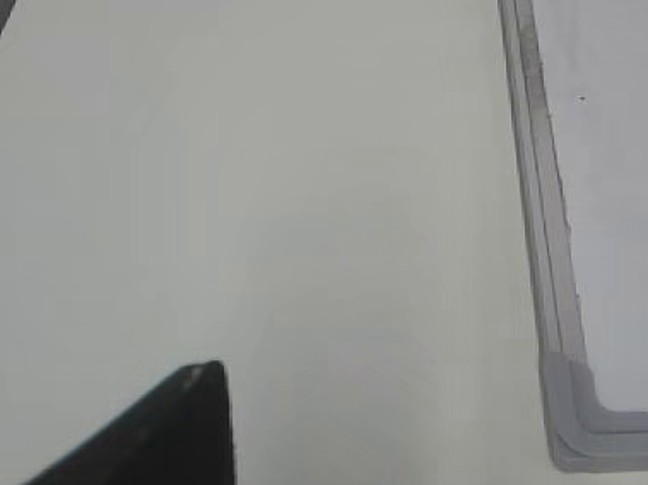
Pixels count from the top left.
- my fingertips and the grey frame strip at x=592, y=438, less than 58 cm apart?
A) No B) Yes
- B
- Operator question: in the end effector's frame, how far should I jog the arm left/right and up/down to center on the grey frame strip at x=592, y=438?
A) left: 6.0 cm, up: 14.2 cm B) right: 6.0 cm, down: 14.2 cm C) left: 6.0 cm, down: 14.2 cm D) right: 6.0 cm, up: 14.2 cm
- B
